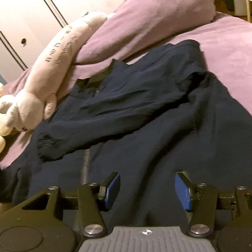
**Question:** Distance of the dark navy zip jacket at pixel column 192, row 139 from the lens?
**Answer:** 22.1 cm

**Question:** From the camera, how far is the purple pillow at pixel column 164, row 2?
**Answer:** 48.8 cm

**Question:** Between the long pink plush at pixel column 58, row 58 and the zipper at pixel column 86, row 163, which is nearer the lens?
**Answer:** The zipper

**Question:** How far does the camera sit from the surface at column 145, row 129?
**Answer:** 28.2 cm

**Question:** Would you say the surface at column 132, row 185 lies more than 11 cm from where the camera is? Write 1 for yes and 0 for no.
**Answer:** 1

